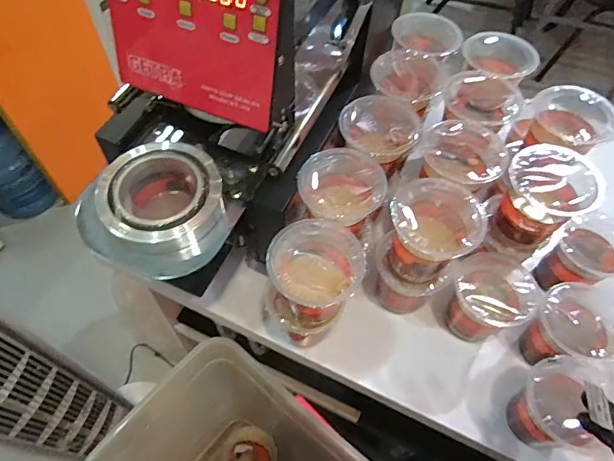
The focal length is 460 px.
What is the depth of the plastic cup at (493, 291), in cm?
56.2
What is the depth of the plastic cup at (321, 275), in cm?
47.8
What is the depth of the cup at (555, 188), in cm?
50.8
